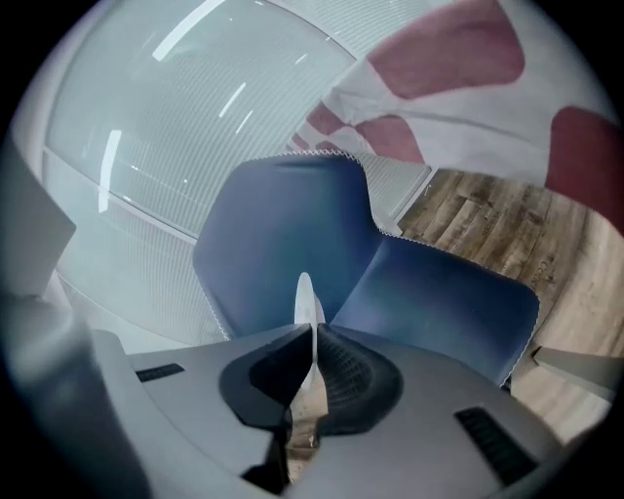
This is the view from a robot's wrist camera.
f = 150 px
(1) Does the surface at column 350, row 147 lie beyond 0.5 metres of the camera?
Solution: no
(2) Estimate the true distance between the chair seen at column 440, row 291 and the surface at column 421, row 224. (in meters)
Solution: roughly 0.678 metres
(3) So how far is the surface at column 437, row 344 from the surface at column 322, row 142 in meters?
Solution: roughly 0.445 metres
(4) For this image, is the camera closer to the chair seen at column 440, row 291 or not, when compared with the surface at column 199, row 280?
Solution: yes
(5) The surface at column 421, row 224 nearer to the lens than the surface at column 437, row 344?
Solution: no
(6) which one closer to camera, the surface at column 322, row 142 or the surface at column 194, row 162?
Solution: the surface at column 322, row 142
(7) Taking depth into account, what's the distance between the surface at column 323, row 192 and the surface at column 199, row 280 in meters?
Solution: roughly 0.330 metres
(8) I'd like the distance from the camera to the surface at column 323, row 192. (in meters)
Solution: roughly 0.266 metres
